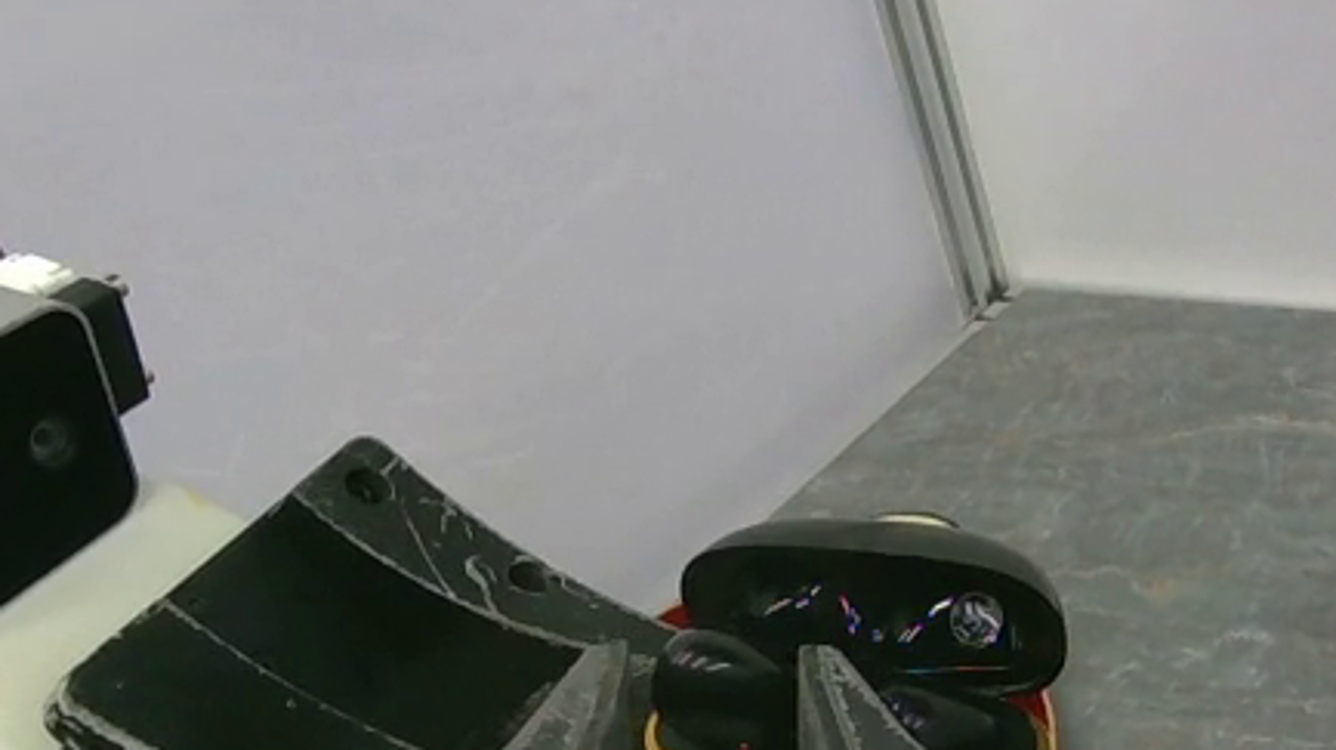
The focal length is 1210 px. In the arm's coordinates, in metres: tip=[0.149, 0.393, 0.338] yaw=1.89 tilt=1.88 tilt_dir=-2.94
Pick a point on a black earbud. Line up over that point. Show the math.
Black earbud: at (720, 683)
Spot straight below the gripper: (749, 747)
Error right in the picture ≈ -0.002 m
Error up in the picture ≈ 0.008 m
Picture right, in the arm's axes = (cos(yaw), sin(yaw)) = (cos(1.89), sin(1.89)) = (-0.314, 0.949)
Picture up, in the arm's axes = (-sin(yaw), cos(yaw)) = (-0.949, -0.314)
Move = error right · picture right + error up · picture up = -0.002 · (-0.314, 0.949) + 0.008 · (-0.949, -0.314) = (-0.007, -0.004) m
New position = tip + move = (0.149, 0.393) + (-0.007, -0.004) = (0.142, 0.389) m
Length of the move = √((-0.007)² + (-0.004)²) = 0.008 m
Lined up before moving (within 0.02 m)? 0.008 < 0.02, so yes
